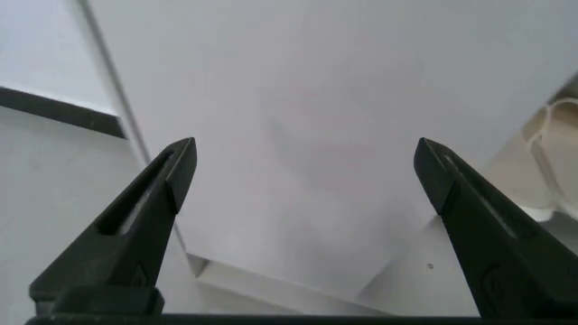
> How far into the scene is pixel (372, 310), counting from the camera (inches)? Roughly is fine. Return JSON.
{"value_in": 14}
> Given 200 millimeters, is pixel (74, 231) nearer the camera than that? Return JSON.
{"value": false}
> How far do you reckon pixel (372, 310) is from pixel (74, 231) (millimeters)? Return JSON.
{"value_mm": 516}
